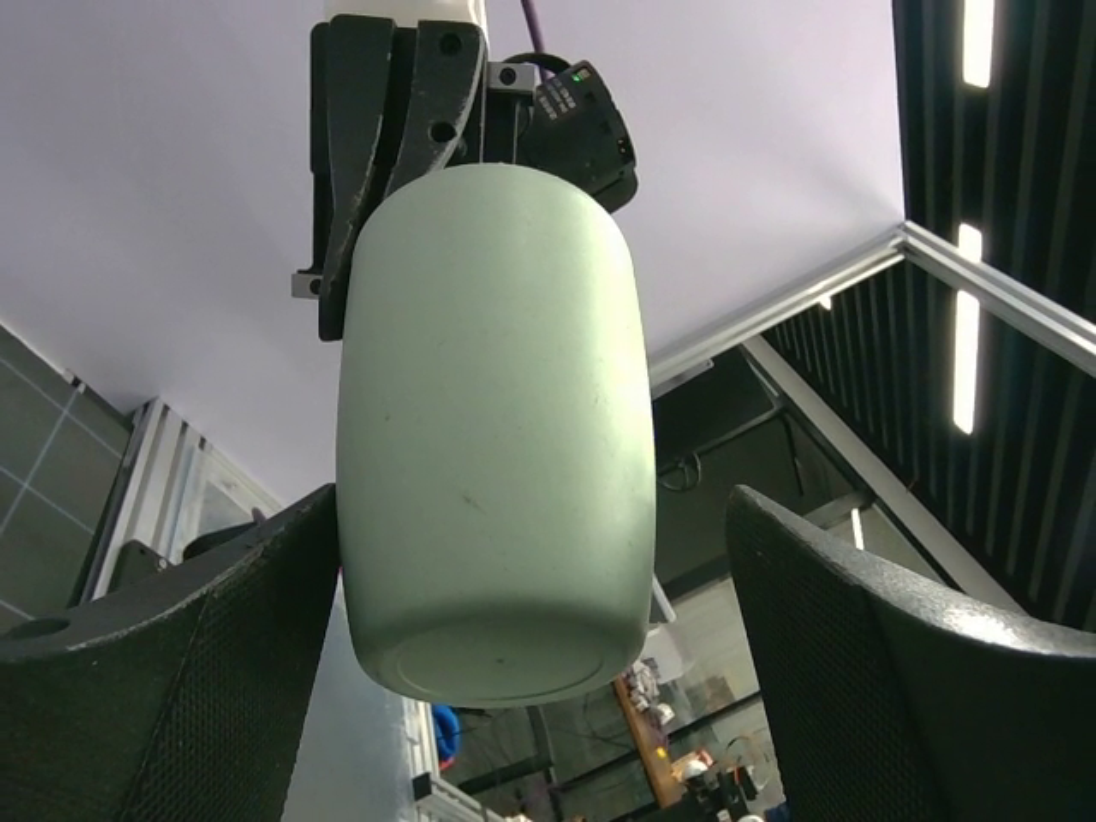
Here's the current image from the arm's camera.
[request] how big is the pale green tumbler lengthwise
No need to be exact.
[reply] 5 in
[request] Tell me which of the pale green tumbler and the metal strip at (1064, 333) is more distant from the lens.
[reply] the metal strip
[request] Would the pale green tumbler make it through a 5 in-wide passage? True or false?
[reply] true
